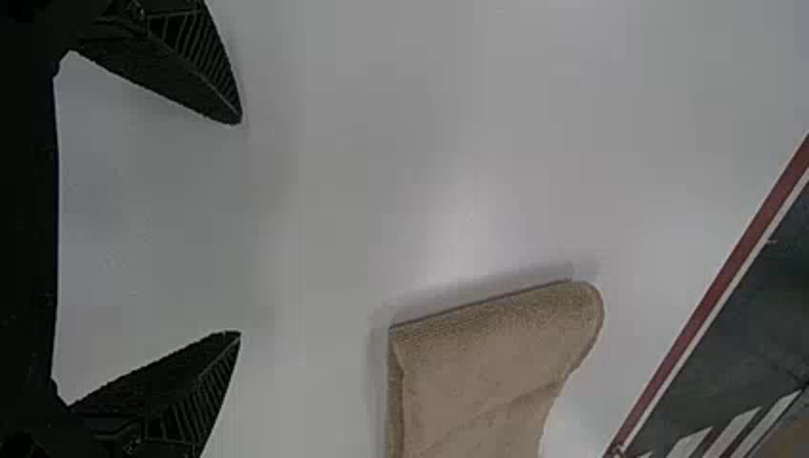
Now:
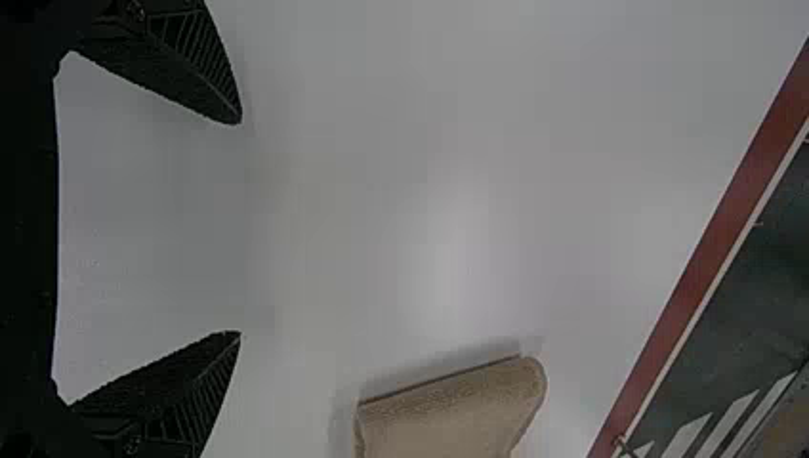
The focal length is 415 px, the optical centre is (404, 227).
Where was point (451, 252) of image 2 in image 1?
[489, 277]
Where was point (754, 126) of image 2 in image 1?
[785, 162]
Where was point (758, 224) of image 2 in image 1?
[770, 242]
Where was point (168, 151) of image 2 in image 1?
[248, 183]
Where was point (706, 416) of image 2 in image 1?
[707, 430]
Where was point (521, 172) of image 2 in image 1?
[561, 204]
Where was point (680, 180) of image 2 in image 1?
[708, 212]
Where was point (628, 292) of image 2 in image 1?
[649, 316]
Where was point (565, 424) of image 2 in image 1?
[578, 438]
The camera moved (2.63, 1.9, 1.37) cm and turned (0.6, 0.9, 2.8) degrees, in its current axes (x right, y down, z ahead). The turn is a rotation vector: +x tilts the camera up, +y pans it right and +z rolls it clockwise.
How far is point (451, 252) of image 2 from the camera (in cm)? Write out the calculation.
Same point in image 1: (489, 277)
Lens distortion: small
With the camera's turn undone = (489, 277) rotated by (-0.6, -0.9, -2.8) degrees = (485, 277)
Disparity in x = 485 - 451 = 34 px
Pixels from centre = 485 - 404 = 81 px
Depth = (focal length * move right - pixels from centre * move ahead) / disparity = (415 * 2.63 - 81 * 1.37) / 34 = (1091.45 - 110.97) / 34 = 980.48 / 34 = 28.8 cm
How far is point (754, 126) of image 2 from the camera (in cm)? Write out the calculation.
Same point in image 1: (785, 162)
Lens distortion: small
With the camera's turn undone = (785, 162) rotated by (-0.6, -0.9, -2.8) degrees = (769, 149)
Disparity in y = 149 - 126 = 23 px
Pixels from centre = 149 - 227 = -78 px
Depth = (focal length * move down - pixels from centre * move ahead) / disparity = (415 * 1.9 - (-78) * 1.37) / 23 = (788.5 - (-106.86)) / 23 = 895.36 / 23 = 38.9 cm
